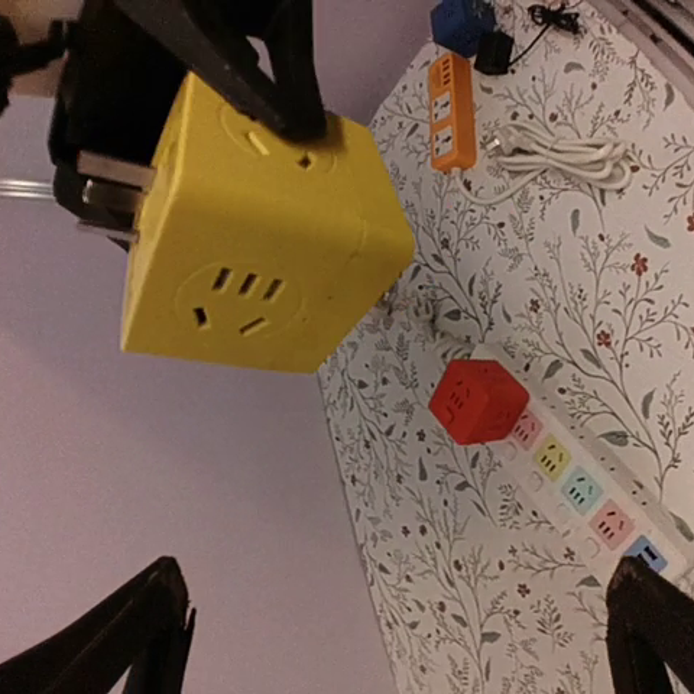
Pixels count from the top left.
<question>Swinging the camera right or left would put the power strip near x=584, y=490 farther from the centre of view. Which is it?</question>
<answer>Left</answer>
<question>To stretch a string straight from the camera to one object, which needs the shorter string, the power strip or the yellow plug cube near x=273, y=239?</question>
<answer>The yellow plug cube</answer>
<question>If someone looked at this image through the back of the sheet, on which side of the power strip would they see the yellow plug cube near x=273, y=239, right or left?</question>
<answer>Right</answer>
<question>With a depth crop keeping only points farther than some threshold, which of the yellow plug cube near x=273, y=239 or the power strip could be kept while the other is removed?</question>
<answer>The power strip</answer>
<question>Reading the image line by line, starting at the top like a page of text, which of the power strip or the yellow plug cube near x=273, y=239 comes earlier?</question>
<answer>The yellow plug cube</answer>
